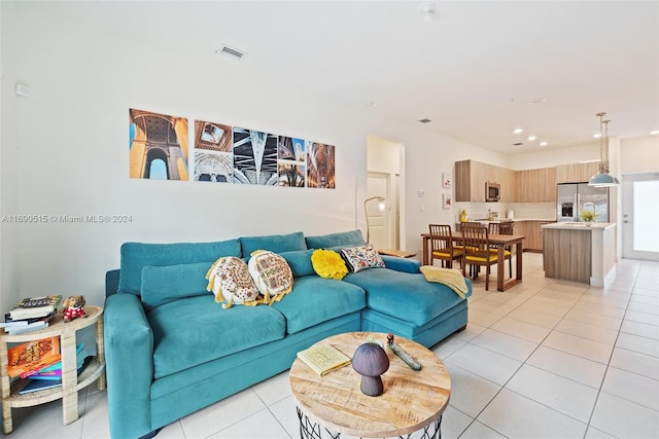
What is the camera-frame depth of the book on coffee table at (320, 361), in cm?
147.0
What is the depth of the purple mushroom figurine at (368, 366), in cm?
117.4
